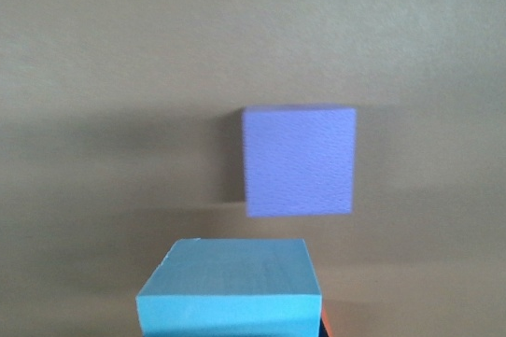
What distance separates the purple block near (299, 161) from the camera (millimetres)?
194 millimetres from the camera.
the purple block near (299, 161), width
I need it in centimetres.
Approximately 5.9 centimetres.
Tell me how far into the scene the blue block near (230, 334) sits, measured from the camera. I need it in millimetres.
Approximately 121 millimetres.
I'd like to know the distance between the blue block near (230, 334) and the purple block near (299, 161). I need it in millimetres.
It's about 104 millimetres.
